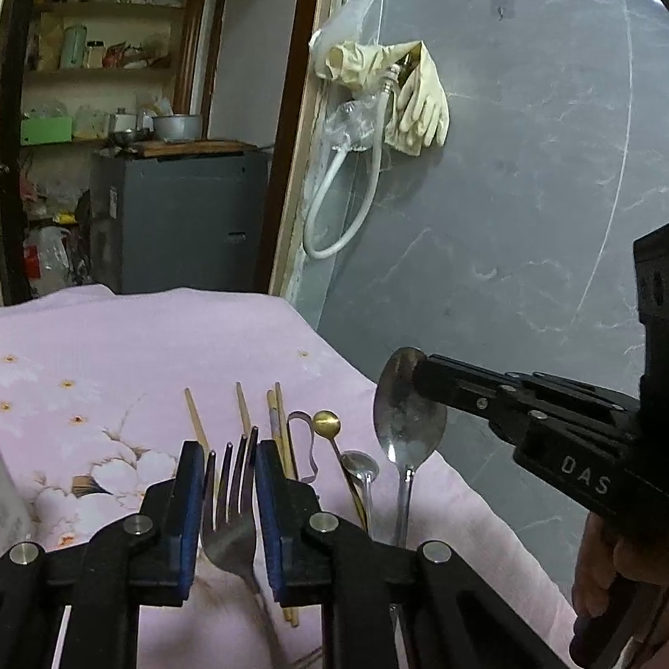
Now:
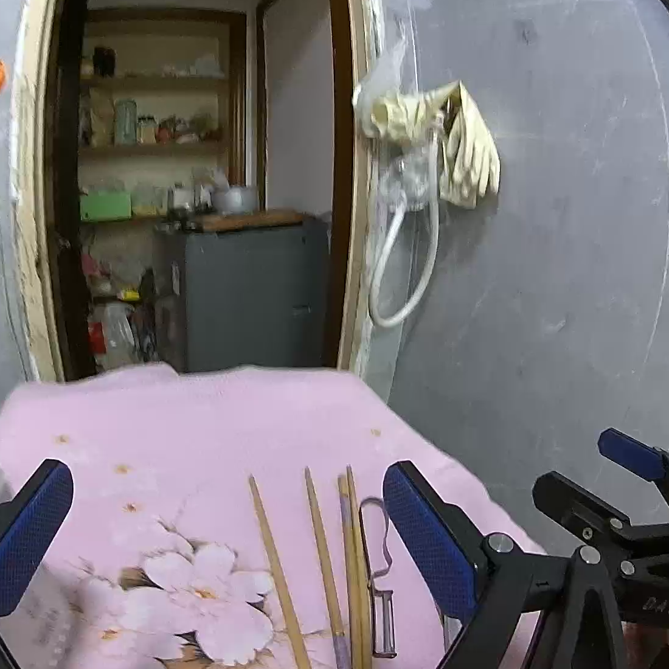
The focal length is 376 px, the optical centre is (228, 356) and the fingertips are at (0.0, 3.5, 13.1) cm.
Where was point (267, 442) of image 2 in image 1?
[201, 358]
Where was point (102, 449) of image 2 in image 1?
[46, 366]
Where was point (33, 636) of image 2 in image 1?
[2, 543]
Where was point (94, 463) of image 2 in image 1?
[40, 380]
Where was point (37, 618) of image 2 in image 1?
[6, 527]
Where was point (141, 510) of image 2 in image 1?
[87, 422]
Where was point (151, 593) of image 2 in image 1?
[101, 499]
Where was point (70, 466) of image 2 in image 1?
[18, 383]
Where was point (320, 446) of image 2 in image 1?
[251, 363]
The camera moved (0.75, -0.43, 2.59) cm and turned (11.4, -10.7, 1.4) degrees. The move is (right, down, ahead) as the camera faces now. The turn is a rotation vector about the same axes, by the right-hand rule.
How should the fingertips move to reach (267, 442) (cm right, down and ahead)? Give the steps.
Match in image 1: (201, 358)
Lens distortion: small
Without the rotation = (201, 358) rotated by (-11.4, 10.7, -1.4) degrees = (273, 434)
Disparity in y = 434 - 442 = -8 px, too small to triangulate
Depth by eye ≈ 37.3 cm
Right of the camera ≈ 3.9 cm
Down from the camera ≈ 8.7 cm
Offset = (right, down, depth) - fingertips = (3.9, 8.7, 37.3) - (0.0, 3.5, 13.1) = (3.9, 5.2, 24.2) cm
Between the fingers? no
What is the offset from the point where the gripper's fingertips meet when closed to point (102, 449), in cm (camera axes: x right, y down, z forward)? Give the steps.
Match in image 1: (46, 366)
Lens distortion: too large to triangulate
Depth by eye ≈ 34.0 cm
Right of the camera ≈ -12.2 cm
Down from the camera ≈ 9.0 cm
Offset = (right, down, depth) - fingertips = (-12.2, 9.0, 34.0) - (0.0, 3.5, 13.1) = (-12.2, 5.5, 20.9) cm
Between the fingers? no
